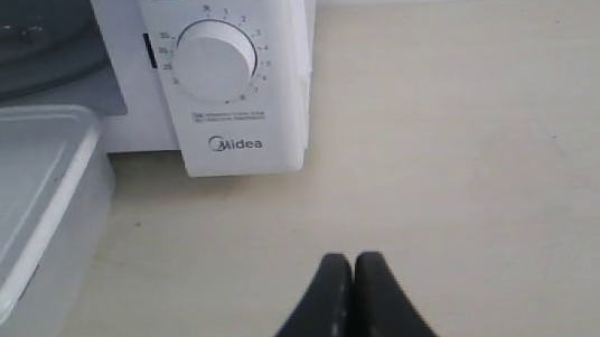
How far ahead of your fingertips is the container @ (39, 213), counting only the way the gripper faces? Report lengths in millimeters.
Close to 163 mm.
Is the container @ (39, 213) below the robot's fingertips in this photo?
No.
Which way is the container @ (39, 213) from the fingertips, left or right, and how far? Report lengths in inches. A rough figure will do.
6 in to the left, approximately.
